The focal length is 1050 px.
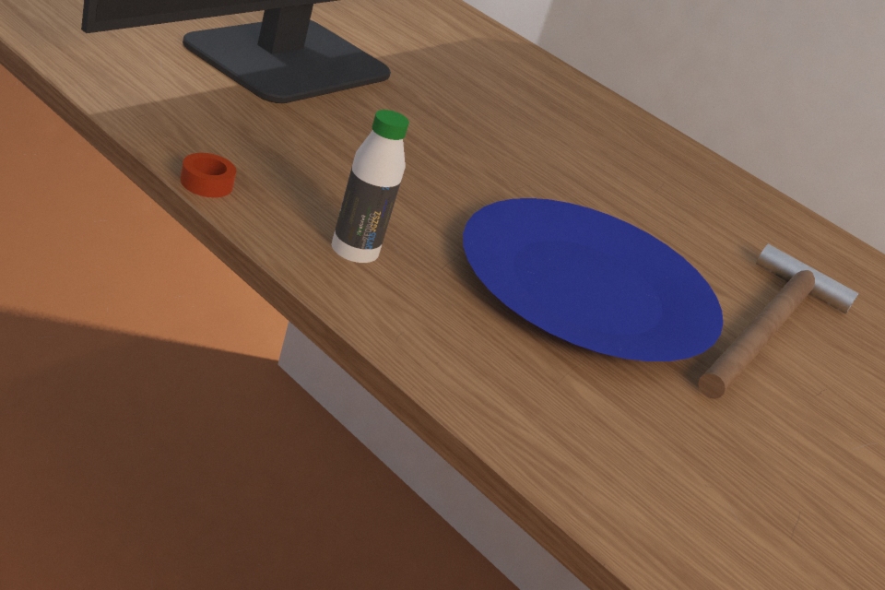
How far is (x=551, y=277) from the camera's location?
1.034 m

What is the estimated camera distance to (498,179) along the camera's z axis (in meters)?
1.184

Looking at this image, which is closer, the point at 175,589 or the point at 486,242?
the point at 486,242

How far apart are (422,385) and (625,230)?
385mm

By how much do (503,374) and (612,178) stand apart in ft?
1.525

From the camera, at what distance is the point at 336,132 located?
116.5 cm

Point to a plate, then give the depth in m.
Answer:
[593,279], 1.053 m

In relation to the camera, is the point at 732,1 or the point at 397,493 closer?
the point at 732,1

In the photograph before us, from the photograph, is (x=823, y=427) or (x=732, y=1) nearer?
(x=823, y=427)

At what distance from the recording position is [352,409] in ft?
6.905

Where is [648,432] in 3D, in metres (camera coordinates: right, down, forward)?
(0.172, 0.115, 0.879)

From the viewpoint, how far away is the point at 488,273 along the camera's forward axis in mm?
983

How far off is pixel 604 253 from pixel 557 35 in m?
0.568

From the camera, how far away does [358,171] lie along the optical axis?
0.920 metres

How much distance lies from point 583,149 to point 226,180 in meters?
0.512

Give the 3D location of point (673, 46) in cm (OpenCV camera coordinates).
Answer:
(31.6, -34.0, 144.0)

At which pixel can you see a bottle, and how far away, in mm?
[371, 189], 922 mm

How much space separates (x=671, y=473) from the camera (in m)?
0.844

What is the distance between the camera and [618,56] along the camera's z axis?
1501 millimetres
